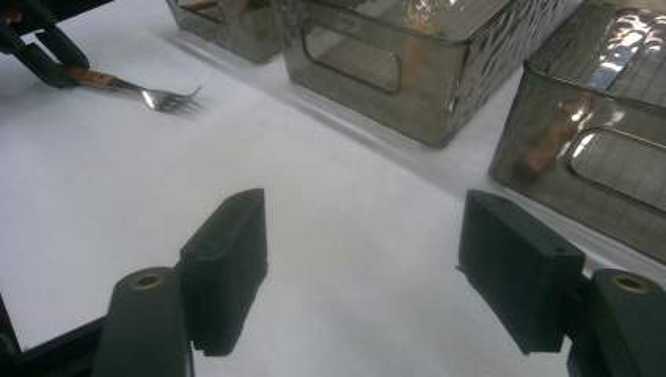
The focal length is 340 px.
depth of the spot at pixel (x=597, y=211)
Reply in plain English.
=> Depth: 6.7 inches.
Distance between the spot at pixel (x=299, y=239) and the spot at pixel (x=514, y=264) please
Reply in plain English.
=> roughly 5.4 inches
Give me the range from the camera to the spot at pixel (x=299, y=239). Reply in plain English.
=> It's 7.8 inches away.
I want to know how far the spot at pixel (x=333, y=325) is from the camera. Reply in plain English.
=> Its depth is about 6.5 inches.
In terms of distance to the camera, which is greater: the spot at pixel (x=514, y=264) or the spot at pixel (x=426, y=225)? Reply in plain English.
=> The spot at pixel (x=426, y=225) is further.
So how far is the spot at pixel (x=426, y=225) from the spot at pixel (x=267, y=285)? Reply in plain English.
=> Approximately 3.7 inches.
